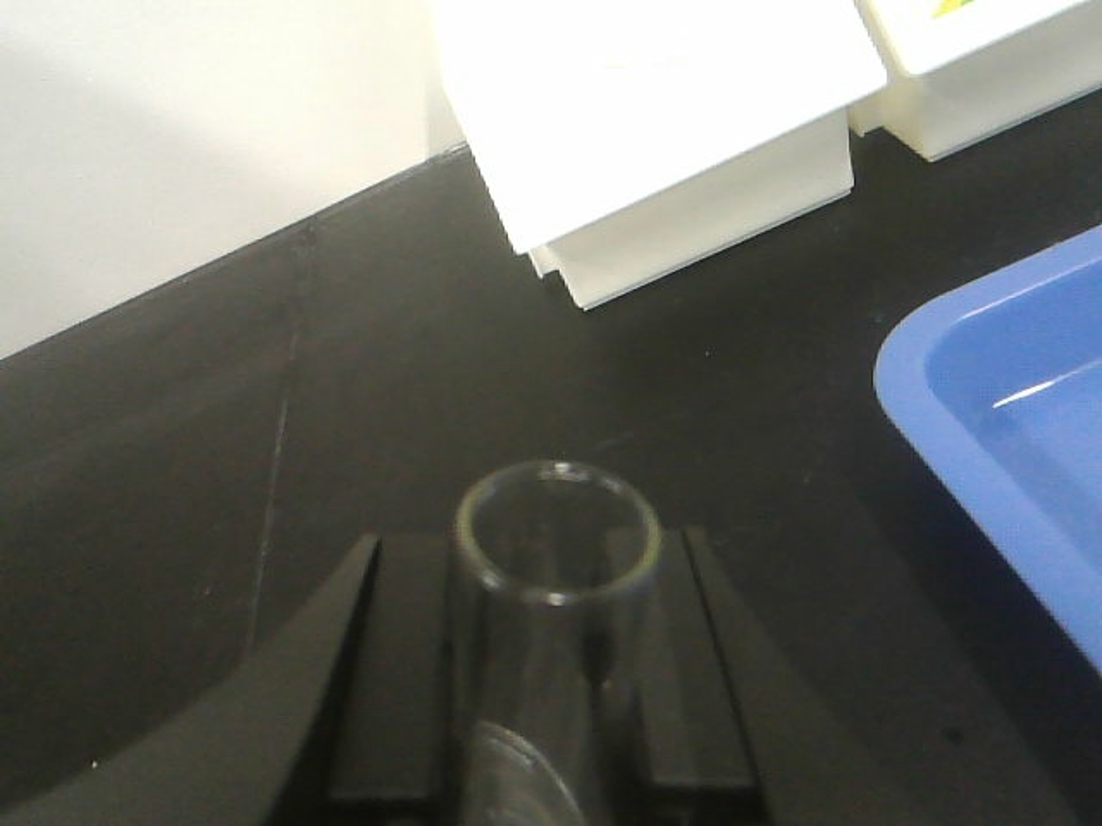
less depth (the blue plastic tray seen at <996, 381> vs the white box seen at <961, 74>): the blue plastic tray
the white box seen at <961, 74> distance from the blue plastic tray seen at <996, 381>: 0.147 m
